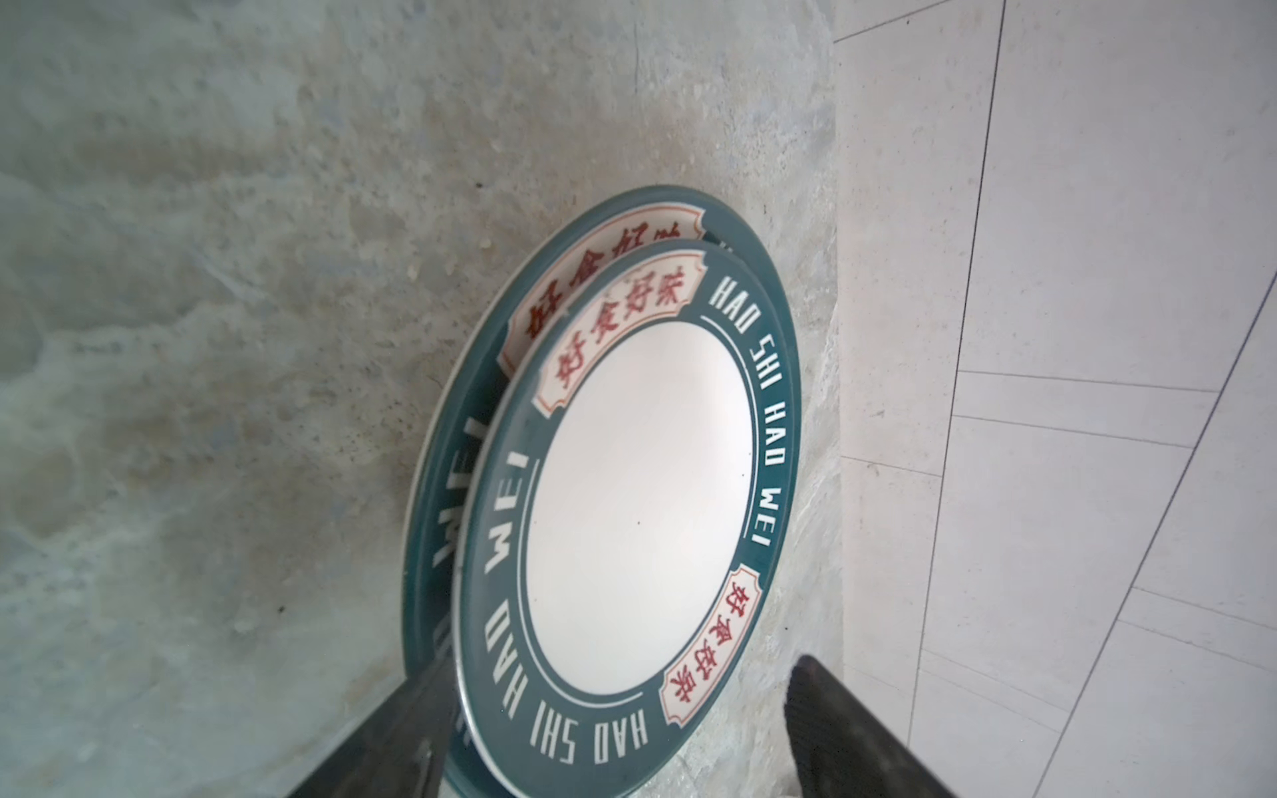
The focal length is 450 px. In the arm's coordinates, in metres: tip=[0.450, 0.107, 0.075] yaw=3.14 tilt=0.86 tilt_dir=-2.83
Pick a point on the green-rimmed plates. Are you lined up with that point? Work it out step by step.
Green-rimmed plates: pixel (644, 511)
Where the gripper would land if it went straight down: (523, 584)
Gap right in the picture ≈ 0.053 m
Gap up in the picture ≈ 0.000 m
Picture right, in the arm's axes = (cos(yaw), sin(yaw)) = (cos(3.14), sin(3.14)) = (-1.000, 0.002)
Picture up, in the arm's axes = (-sin(yaw), cos(yaw)) = (-0.002, -1.000)
Move = gap right · picture right + gap up · picture up = 0.053 · (-1.000, 0.002) + 0.000 · (-0.002, -1.000) = (-0.053, 0.000) m
Goal = tip + move = (0.450, 0.107) + (-0.053, 0.000) = (0.397, 0.107) m
Length of the move = √((-0.053)² + 0.000²) = 0.053 m
Lined up (within 0.02 m)? 0.053 ≥ 0.02, so no
